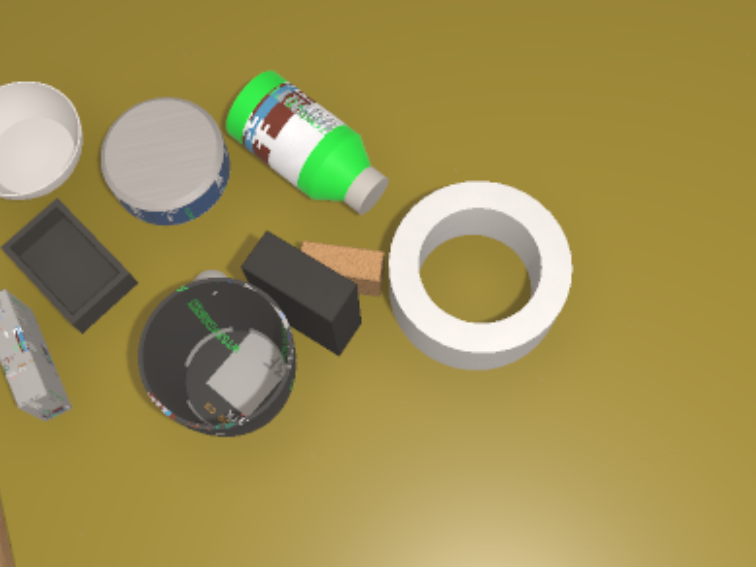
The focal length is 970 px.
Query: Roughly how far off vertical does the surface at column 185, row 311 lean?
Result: about 5°
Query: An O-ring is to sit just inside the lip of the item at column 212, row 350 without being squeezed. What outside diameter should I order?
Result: about 8.5 centimetres
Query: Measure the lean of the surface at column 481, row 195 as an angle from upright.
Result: about 90°
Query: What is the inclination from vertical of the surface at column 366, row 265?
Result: about 90°
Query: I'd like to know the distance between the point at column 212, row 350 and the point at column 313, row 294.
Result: about 10.8 centimetres
